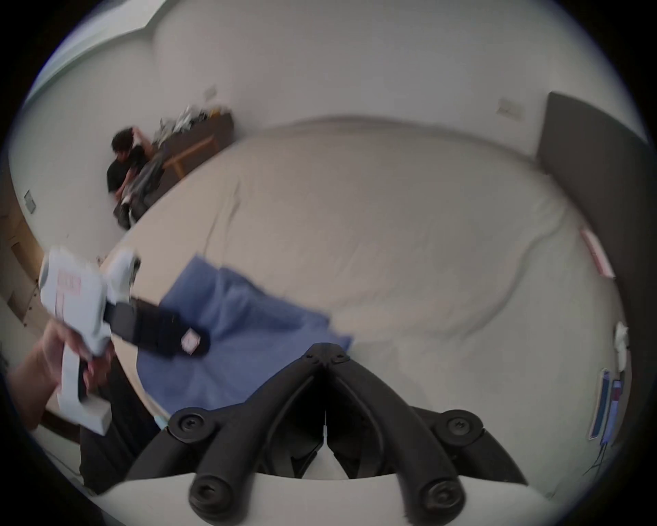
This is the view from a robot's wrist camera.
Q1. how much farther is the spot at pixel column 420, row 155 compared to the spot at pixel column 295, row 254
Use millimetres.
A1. by 210 mm

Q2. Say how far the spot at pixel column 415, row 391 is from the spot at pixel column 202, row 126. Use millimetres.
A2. 1788 mm or so.

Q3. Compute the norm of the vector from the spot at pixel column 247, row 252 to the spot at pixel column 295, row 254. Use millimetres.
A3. Somewhere around 100 mm.

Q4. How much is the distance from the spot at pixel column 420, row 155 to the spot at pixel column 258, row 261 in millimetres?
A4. My estimate is 593 mm.

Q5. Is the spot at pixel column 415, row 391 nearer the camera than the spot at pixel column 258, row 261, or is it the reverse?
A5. Should be the spot at pixel column 415, row 391.

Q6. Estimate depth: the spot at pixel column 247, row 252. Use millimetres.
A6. I'd estimate 347 mm.

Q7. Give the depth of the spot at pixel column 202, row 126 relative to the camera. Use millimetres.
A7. 1014 mm or so.

